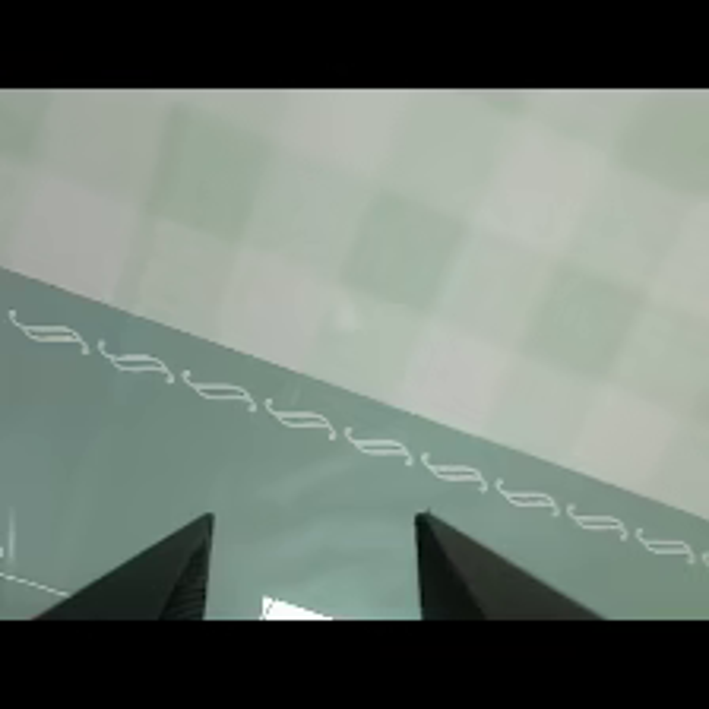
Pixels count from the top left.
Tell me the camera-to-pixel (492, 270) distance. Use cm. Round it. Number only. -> 30
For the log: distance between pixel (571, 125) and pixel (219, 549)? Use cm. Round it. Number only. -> 24
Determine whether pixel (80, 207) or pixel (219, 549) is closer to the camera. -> pixel (80, 207)
